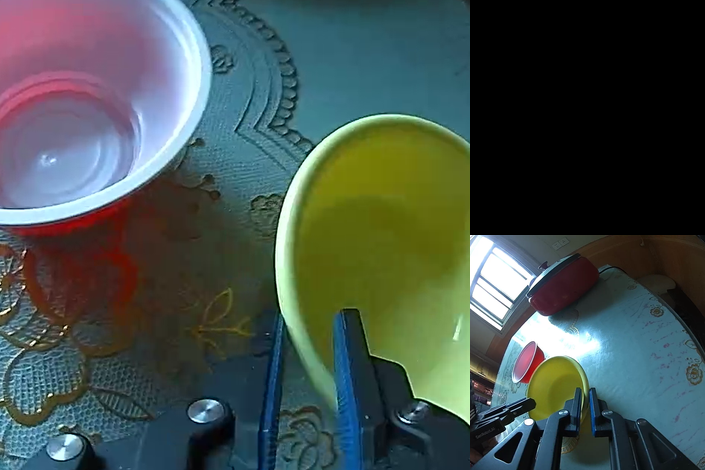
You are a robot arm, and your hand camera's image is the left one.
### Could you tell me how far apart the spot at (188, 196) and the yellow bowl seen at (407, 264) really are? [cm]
9.3 cm

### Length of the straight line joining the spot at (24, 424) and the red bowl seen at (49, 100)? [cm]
13.3 cm

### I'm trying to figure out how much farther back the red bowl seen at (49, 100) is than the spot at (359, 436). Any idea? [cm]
11.2 cm

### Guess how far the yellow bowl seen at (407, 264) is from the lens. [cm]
17.4 cm

